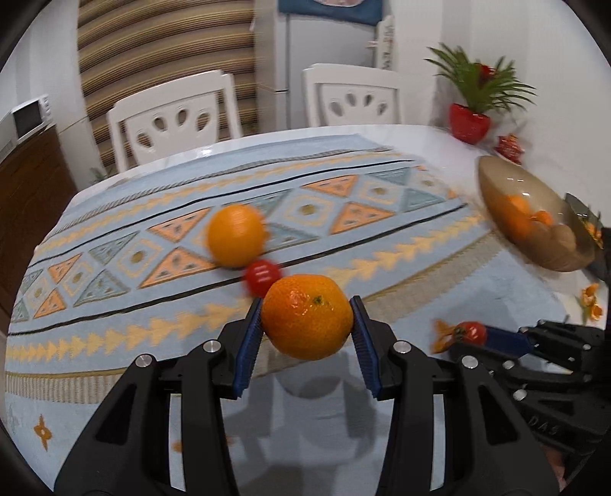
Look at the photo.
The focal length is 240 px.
If the rule is 'grab the little red fruit at pixel <262, 274> unless it is closer to the camera than the red-potted plant', should the little red fruit at pixel <262, 274> be grabbed?
No

After a left-right flip of the image, is the small orange at pixel <306, 312> to the left or right of the red-potted plant?
Right

Which direction, left or right as seen by the camera, moves the small orange at pixel <306, 312> horizontally farther from the red-potted plant?
Left

By the rule that equal-sized things look smaller with distance, which of two equal-sized objects at these positions would seem largest, the small orange at pixel <306, 312> or the red-potted plant?
The small orange

